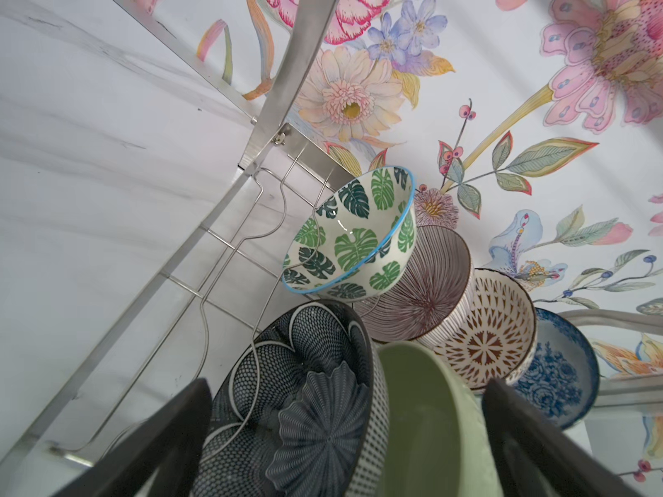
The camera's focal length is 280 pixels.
### How far from the camera would you say the spot at column 659, row 284 is (mm)? Number only.
357

### Depth-wise, which is further back, the navy bowl seen at column 302, row 396 or the green leaf bowl seen at column 354, row 232?
green leaf bowl

### Roughly how far is the navy bowl seen at column 302, row 396 from the spot at column 422, row 288 in the actual scene (mm)? Number only.
146

### Estimate depth: the white lattice bowl seen at column 491, row 336. Use mm. Number only.
235

### What's the distance between the purple-lined bowl seen at column 427, row 292 and the white lattice bowl seen at column 491, row 336 (mm)? Number only.
62

### What is the distance between the camera and the blue floral bowl seen at column 561, row 374 (mm)? Number only.
265

